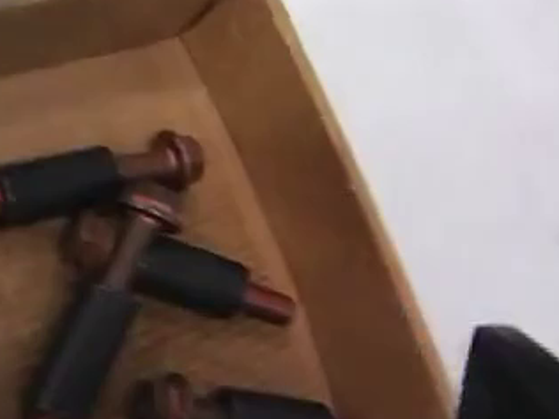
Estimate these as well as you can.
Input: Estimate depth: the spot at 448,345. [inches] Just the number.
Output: 12.2
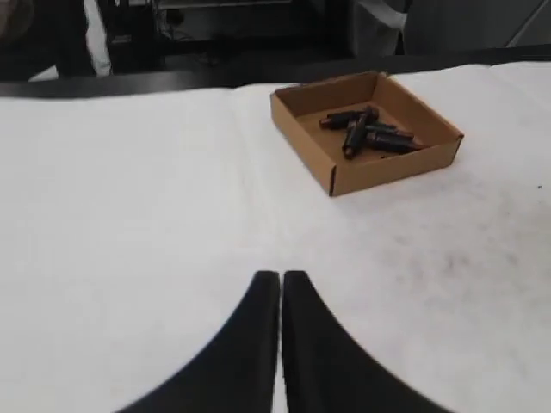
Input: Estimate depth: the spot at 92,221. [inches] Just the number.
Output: 14.8
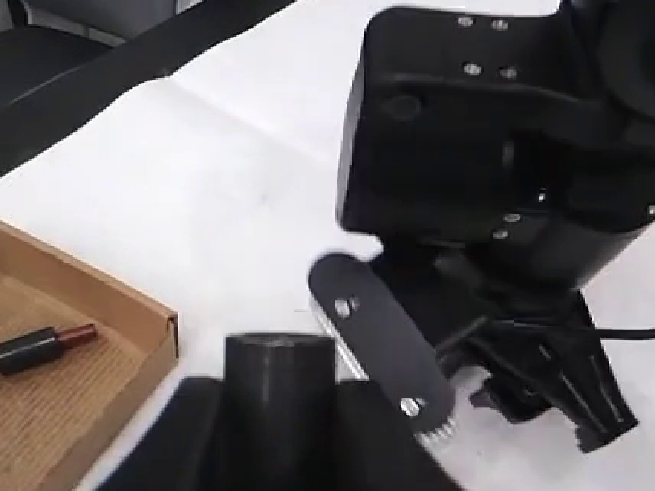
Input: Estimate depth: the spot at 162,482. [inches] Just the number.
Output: 3.3
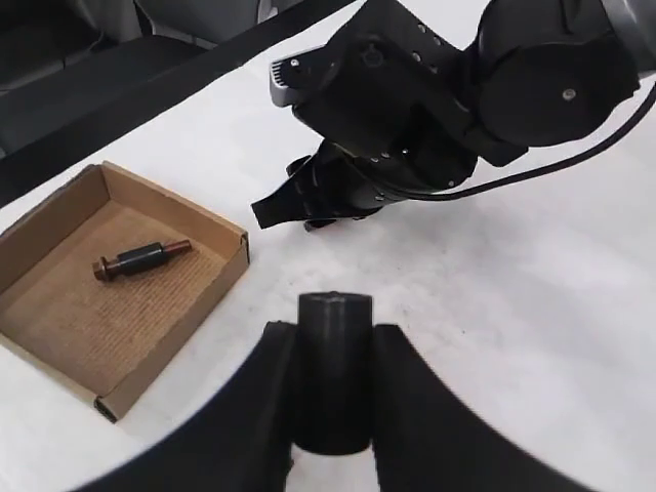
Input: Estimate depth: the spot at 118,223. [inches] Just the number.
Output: 17.2
